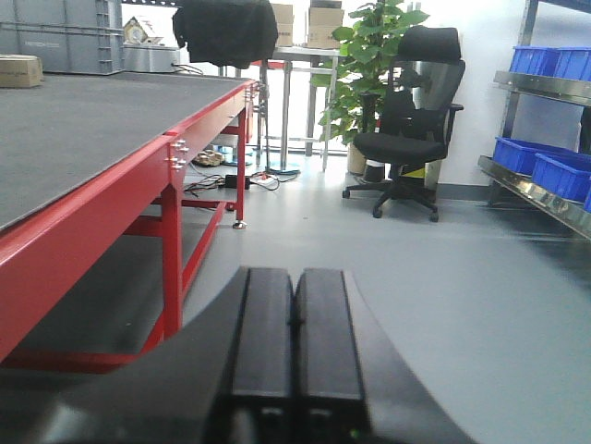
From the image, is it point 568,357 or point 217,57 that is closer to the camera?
point 568,357

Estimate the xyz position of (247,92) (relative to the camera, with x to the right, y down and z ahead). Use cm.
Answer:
(-19.8, -54.3, 233.9)

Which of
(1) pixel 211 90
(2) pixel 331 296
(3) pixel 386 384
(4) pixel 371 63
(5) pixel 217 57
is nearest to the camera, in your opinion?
(3) pixel 386 384

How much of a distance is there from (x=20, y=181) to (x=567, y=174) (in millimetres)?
2242

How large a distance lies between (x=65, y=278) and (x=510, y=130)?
305.2 centimetres

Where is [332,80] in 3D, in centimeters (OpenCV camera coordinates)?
(36.2, -92.2, 354.2)

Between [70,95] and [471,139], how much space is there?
2.512 metres

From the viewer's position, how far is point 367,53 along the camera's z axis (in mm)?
3214

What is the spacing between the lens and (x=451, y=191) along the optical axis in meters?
3.232

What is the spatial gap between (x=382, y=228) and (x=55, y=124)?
1914mm

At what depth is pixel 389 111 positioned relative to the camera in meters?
3.086

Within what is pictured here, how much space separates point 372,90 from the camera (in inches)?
132.02

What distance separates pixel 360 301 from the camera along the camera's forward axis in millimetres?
106

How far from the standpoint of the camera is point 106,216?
2.213 feet

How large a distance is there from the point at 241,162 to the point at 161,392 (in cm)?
239.0

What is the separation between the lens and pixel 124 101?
149.9cm

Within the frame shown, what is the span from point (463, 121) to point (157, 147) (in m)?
2.622

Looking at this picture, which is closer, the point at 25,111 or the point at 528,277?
the point at 25,111

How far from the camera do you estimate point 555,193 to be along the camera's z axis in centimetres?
220.1

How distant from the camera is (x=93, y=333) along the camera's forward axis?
5.020ft

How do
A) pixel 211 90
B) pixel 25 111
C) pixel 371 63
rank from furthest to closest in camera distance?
pixel 371 63 > pixel 211 90 > pixel 25 111

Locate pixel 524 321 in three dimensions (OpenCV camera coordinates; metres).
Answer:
(0.920, 0.476, 1.762)

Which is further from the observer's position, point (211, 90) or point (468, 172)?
point (468, 172)
